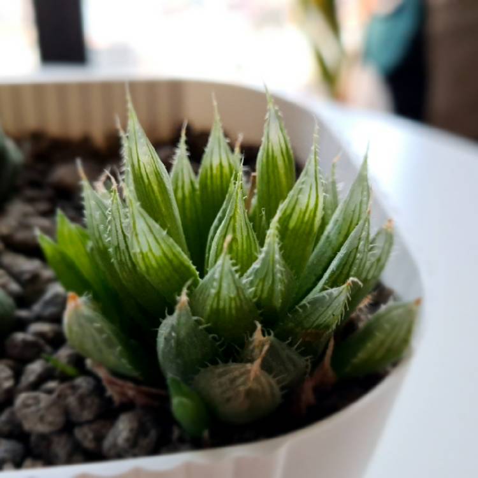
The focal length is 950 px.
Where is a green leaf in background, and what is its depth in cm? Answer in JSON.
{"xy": [152, 180], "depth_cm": 14.9}
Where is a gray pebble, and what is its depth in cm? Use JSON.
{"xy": [131, 435], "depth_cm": 16.3}
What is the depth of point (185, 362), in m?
0.149
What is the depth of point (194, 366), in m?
0.150
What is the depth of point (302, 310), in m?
0.146
